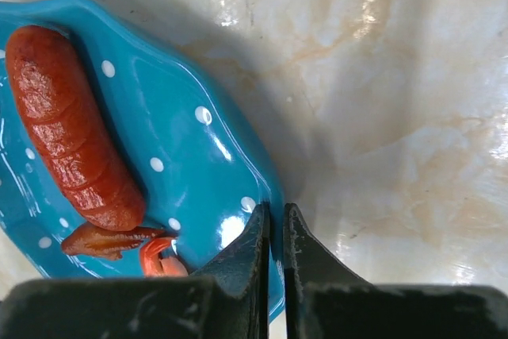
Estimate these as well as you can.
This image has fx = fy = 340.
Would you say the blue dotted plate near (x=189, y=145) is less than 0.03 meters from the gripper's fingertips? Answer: Nope.
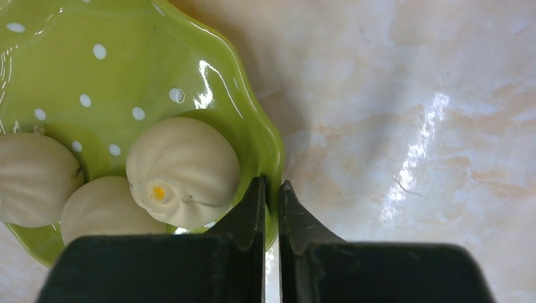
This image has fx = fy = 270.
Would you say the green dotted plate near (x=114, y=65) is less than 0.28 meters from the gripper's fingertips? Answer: Yep.
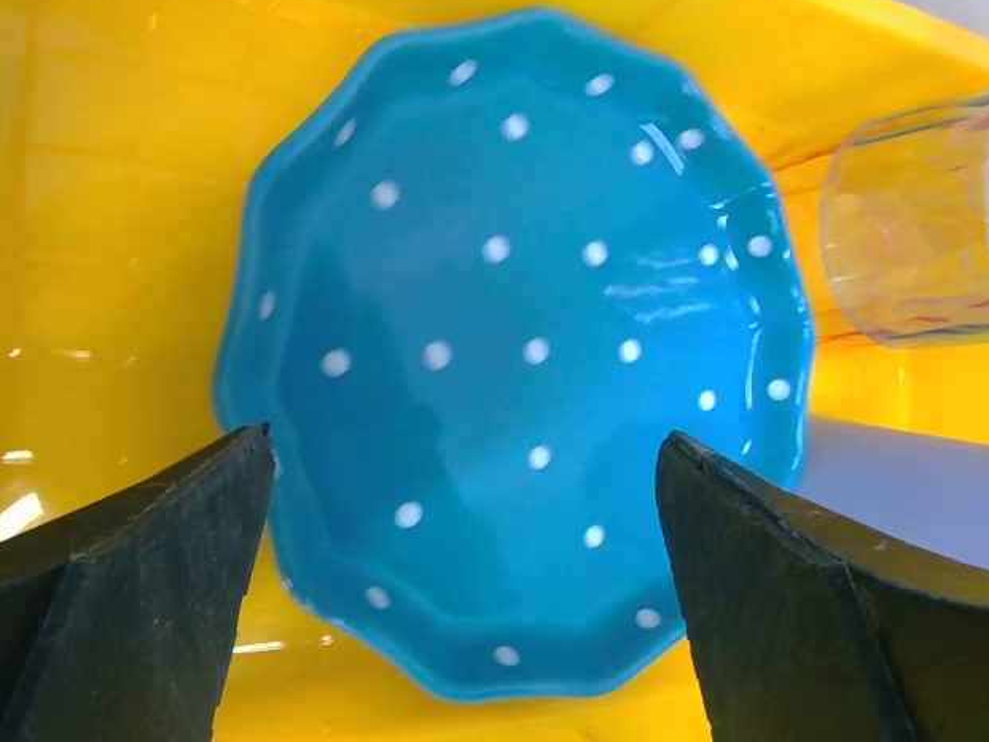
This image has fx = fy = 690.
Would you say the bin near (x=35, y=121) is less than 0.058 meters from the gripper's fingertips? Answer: Nope.
